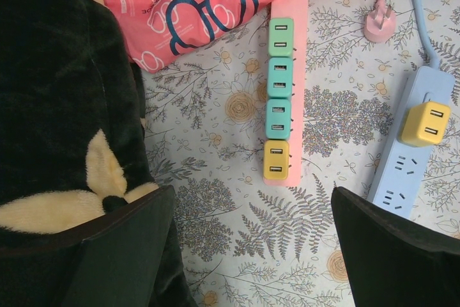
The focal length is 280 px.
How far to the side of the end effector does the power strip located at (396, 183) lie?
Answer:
Probably 16.0 cm right.
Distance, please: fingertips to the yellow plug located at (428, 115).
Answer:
Something like 21.4 cm.
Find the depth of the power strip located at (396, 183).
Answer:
It's 31.1 cm away.
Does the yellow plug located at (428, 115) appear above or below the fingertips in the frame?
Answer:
The yellow plug located at (428, 115) appears above the fingertips in the frame.
